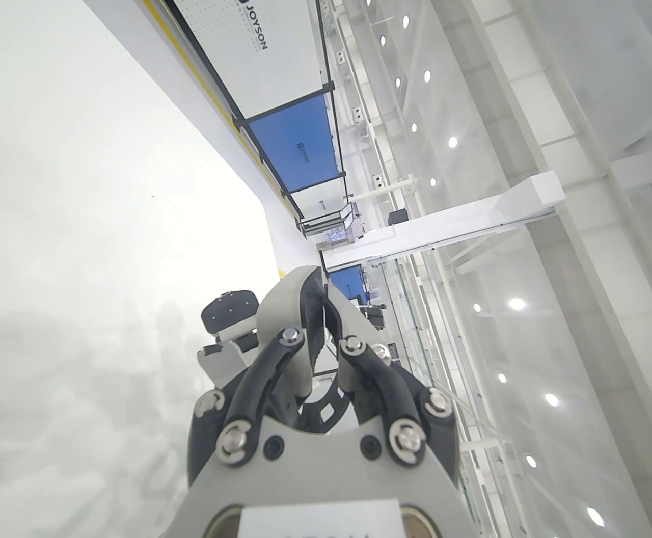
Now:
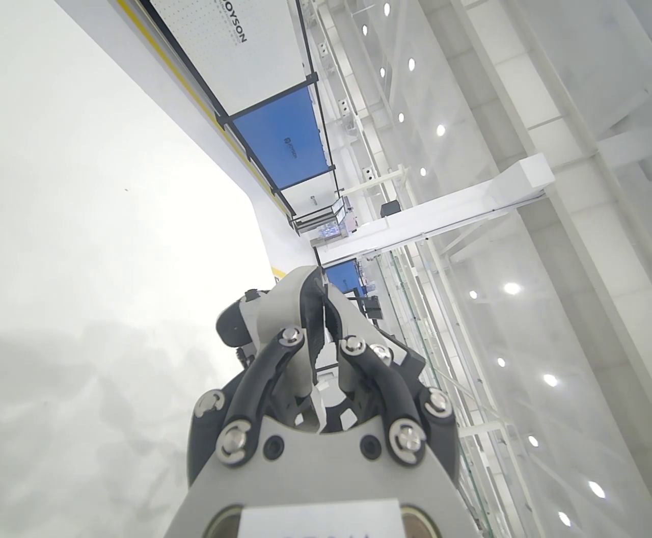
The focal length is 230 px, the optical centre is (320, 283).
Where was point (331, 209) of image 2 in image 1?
[339, 214]
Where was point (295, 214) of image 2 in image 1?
[303, 217]
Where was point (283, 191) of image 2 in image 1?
[293, 194]
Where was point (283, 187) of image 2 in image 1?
[293, 190]
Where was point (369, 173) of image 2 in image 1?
[378, 180]
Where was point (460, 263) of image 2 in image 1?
[465, 275]
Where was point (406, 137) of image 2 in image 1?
[417, 147]
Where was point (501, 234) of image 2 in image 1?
[508, 249]
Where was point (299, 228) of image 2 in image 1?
[307, 231]
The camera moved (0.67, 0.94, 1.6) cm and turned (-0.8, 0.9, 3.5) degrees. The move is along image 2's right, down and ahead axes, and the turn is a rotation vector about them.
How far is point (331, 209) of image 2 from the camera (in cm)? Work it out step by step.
Same point in image 1: (339, 214)
Lens distortion: small
Corrected for the turn = (339, 214) rotated by (0.8, -0.9, -3.5) degrees = (331, 210)
Shift in y = 210 - 209 = 1 px, too small to triangulate
Depth ~ 401.3 cm
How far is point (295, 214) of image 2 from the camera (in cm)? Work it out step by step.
Same point in image 1: (303, 217)
Lens distortion: small
Corrected for the turn = (303, 217) rotated by (0.8, -0.9, -3.5) degrees = (295, 215)
Shift in y = 215 - 214 = 1 px, too small to triangulate
Depth ~ 405.1 cm
